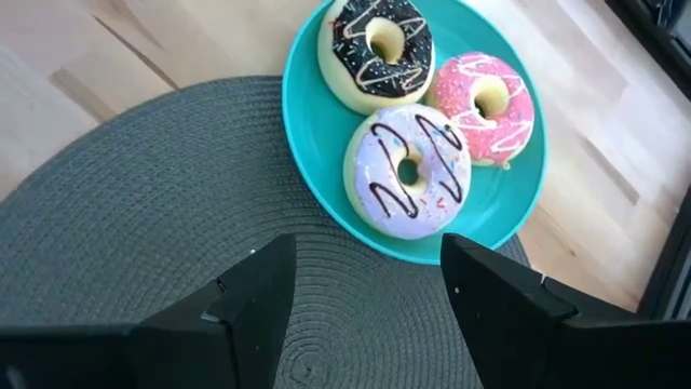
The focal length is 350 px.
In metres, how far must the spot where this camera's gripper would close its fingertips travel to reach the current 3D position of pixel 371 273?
0.14

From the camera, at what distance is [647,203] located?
1.084ft

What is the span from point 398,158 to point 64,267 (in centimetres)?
19.6

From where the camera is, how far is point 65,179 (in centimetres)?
19.3

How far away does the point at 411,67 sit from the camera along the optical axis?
229 millimetres

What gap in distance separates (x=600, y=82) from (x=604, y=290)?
0.19 meters

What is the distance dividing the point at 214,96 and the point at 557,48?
1.010 feet

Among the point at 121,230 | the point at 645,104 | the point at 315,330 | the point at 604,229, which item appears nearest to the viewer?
the point at 121,230

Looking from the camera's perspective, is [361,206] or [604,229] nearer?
[361,206]

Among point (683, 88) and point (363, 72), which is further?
point (683, 88)

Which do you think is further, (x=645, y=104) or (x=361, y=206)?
(x=645, y=104)

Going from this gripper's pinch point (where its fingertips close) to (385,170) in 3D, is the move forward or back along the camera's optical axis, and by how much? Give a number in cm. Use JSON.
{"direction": "forward", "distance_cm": 9.6}

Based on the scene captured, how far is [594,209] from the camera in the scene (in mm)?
309

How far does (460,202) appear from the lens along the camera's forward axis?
0.716 feet

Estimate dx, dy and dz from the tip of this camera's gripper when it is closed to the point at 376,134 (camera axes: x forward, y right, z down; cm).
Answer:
(9.7, 0.9, -5.3)

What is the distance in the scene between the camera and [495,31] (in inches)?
10.48

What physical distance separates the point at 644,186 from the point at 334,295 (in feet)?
1.05

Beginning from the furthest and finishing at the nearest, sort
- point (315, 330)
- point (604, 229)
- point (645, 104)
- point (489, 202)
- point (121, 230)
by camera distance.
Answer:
1. point (645, 104)
2. point (604, 229)
3. point (489, 202)
4. point (315, 330)
5. point (121, 230)

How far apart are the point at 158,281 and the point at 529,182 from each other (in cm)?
25.9

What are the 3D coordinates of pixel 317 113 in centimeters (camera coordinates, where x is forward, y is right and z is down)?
(23.3, -1.6, -5.3)

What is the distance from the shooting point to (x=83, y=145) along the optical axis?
0.20m

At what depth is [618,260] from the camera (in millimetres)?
309

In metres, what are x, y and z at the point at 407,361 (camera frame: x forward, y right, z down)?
(0.239, 0.045, 0.114)

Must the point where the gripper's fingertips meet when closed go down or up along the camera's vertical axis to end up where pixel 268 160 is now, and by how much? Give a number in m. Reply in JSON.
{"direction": "up", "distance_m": 0.040}

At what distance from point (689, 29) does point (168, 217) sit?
523 mm

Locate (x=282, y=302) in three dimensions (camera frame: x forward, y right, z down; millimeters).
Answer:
(89, -15, 27)

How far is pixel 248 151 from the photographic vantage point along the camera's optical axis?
0.23 m
